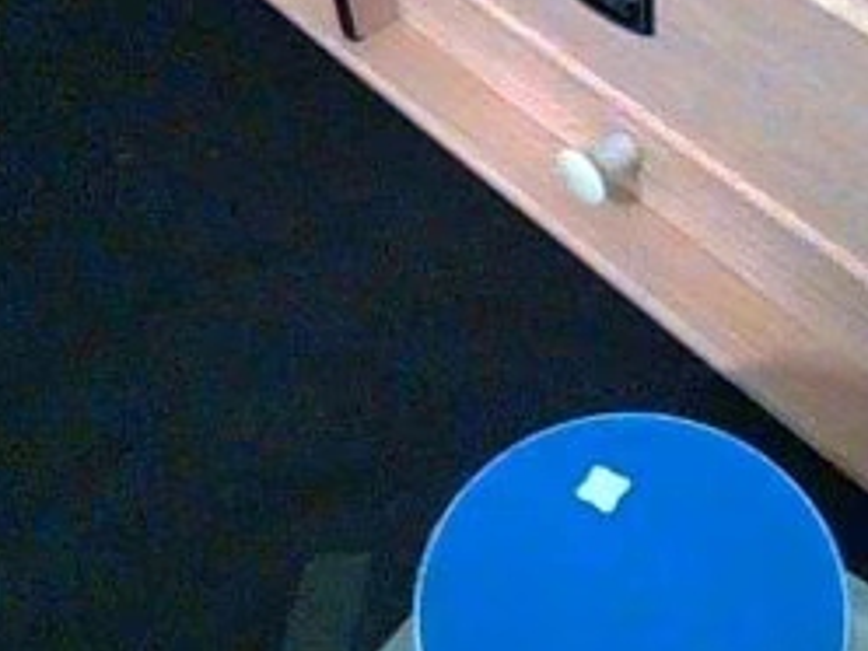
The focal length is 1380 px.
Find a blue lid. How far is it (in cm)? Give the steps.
Location: (631, 589)
Endpoints: (418, 617), (845, 617)
Apparent span = 845 - 418 = 427 px
Physical span ≈ 5.2 cm
Distance = focal length * physical span / apparent span = 1380 * 5.2 / 427 = 16.8 cm
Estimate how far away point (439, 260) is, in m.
0.281
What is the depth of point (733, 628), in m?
0.164
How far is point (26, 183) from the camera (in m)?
0.303
